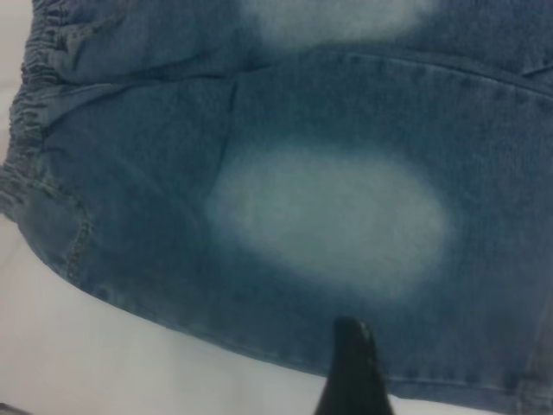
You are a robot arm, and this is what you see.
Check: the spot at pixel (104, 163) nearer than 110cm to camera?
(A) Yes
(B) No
(A) Yes
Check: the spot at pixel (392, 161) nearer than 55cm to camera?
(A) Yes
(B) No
(A) Yes
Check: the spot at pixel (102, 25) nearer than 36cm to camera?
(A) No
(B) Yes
(A) No
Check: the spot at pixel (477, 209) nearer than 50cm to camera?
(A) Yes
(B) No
(A) Yes
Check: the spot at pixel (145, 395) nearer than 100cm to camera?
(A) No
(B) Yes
(B) Yes
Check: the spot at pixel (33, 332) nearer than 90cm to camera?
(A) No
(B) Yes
(B) Yes
